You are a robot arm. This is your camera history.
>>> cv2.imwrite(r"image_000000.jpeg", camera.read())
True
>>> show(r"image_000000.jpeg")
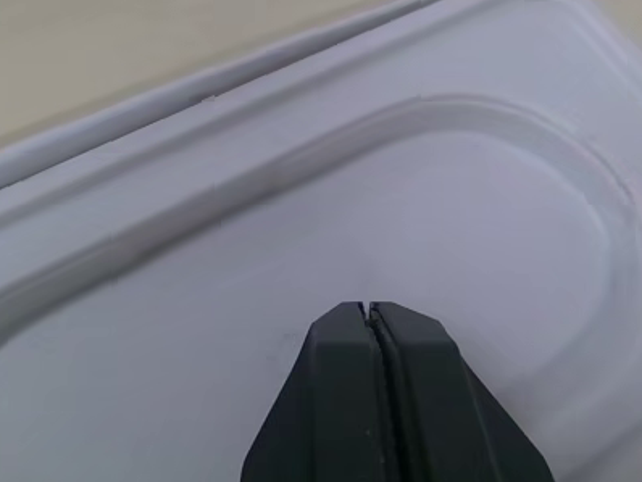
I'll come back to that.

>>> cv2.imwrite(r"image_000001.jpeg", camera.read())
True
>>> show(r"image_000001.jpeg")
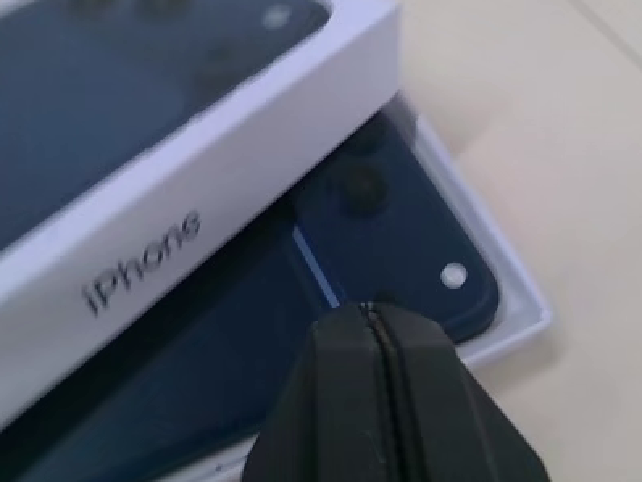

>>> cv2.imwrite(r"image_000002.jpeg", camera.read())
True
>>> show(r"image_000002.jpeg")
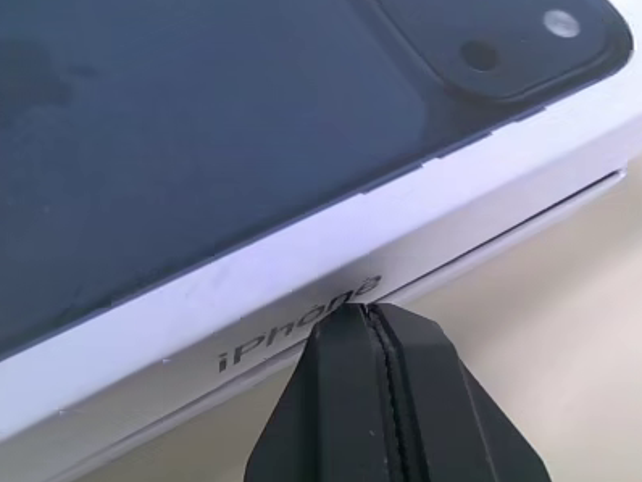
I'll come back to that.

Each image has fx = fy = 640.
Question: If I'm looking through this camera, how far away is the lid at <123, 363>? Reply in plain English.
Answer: Estimated at 3.0 inches.

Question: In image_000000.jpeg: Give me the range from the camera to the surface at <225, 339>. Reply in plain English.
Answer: It's about 3.8 inches away.

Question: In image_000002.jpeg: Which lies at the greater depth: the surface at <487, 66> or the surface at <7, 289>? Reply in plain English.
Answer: It's the surface at <487, 66>.

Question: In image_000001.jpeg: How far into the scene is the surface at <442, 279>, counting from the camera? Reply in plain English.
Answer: 5.5 inches, roughly.

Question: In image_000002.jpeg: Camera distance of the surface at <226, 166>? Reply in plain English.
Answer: Somewhere near 3.5 inches.

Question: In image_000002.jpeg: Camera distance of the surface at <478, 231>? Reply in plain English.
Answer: The camera is 4.2 inches from the surface at <478, 231>.

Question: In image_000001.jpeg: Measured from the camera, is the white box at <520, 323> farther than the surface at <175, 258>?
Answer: yes

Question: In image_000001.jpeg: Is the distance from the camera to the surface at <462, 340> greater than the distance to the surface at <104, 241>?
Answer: yes

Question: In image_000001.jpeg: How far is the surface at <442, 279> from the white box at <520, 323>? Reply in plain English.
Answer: That's roughly 1.1 inches.

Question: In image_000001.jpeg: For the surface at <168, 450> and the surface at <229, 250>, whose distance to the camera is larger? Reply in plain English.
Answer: The surface at <229, 250> is deeper.

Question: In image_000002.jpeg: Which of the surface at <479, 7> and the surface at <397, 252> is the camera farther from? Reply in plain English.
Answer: My answer is the surface at <479, 7>.

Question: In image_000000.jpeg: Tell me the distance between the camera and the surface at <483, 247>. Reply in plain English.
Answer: Maybe 4.5 inches.

